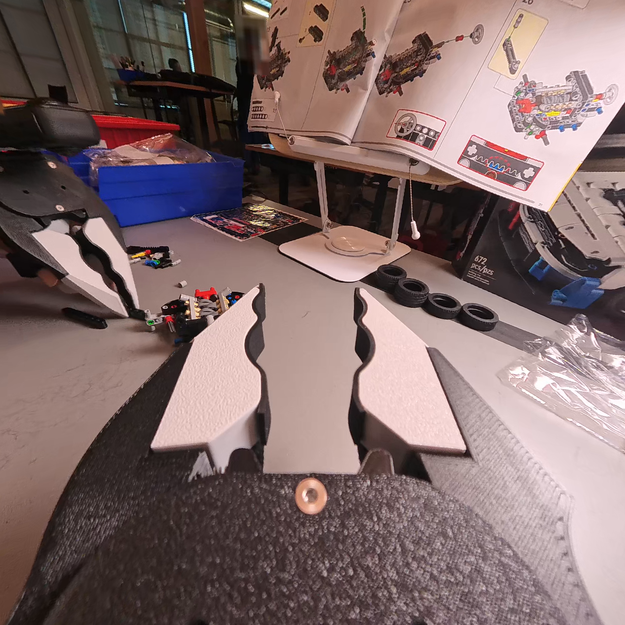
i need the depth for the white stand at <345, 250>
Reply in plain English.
Depth: 46.4 cm.
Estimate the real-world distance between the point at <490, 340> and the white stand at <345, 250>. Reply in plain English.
It comes to 26.0 cm.
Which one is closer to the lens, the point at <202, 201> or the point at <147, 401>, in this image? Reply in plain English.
That's the point at <147, 401>.
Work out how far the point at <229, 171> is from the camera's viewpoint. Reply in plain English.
57.5 cm or so.
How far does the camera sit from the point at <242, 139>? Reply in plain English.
I'd say 342.5 cm.
